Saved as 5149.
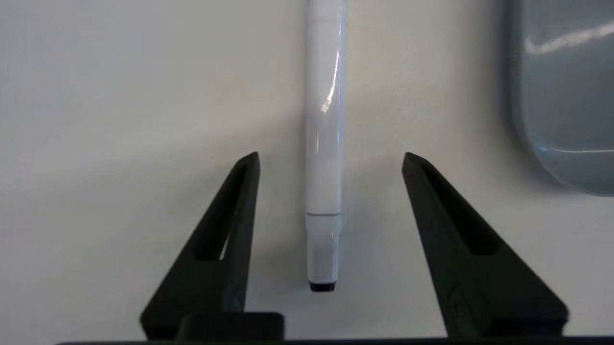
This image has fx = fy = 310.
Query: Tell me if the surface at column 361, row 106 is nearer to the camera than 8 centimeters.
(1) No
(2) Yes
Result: (1)
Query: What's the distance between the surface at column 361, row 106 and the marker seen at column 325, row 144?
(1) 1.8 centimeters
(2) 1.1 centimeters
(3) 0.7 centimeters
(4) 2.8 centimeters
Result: (4)
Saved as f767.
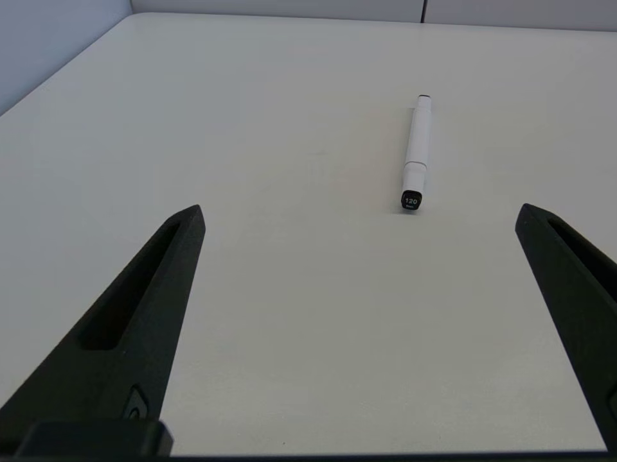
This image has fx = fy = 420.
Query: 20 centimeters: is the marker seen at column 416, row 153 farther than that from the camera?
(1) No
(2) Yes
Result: (2)
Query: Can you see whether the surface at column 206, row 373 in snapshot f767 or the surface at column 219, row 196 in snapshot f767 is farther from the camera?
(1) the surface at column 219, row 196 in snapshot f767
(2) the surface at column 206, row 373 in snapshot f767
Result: (1)
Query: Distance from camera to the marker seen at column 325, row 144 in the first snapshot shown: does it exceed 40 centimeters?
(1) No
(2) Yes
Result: (1)
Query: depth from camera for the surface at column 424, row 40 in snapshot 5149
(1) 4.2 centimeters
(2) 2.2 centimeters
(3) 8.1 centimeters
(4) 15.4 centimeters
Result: (4)
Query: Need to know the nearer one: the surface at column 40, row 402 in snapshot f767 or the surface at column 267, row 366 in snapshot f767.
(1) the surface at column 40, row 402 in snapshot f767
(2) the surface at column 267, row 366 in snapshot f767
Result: (1)
